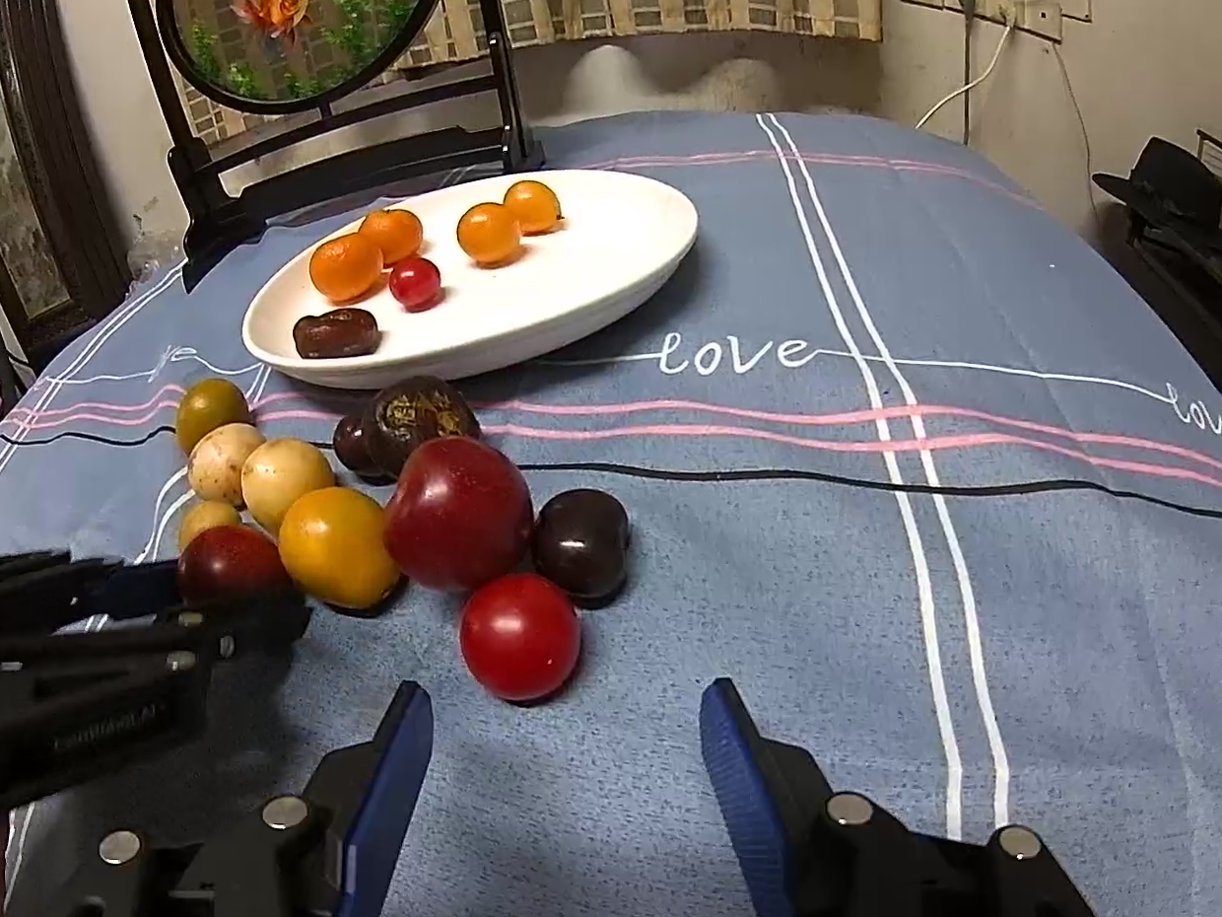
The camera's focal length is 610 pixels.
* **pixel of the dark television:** not in view
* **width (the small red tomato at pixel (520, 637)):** 31 millimetres
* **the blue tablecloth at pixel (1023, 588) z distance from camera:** 143 millimetres
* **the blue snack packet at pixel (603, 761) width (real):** blue snack packet not visible
